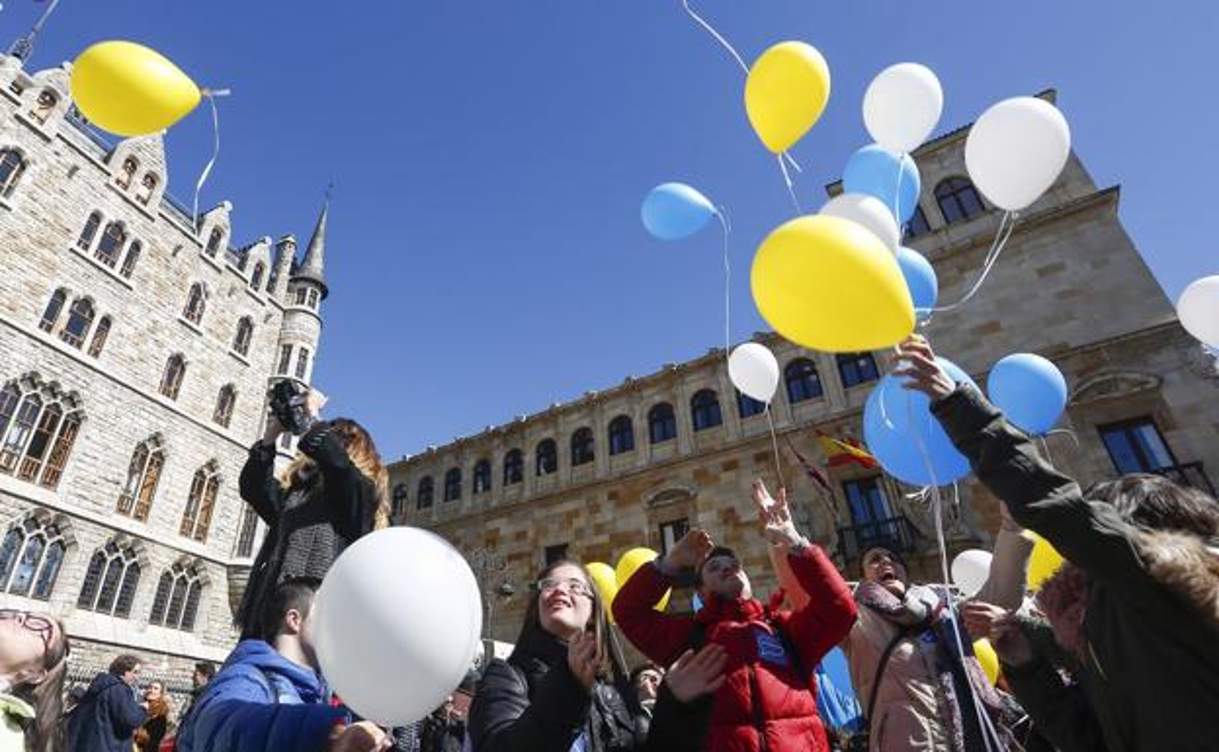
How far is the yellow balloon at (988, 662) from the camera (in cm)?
417.6
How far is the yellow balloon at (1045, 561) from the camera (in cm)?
366.6
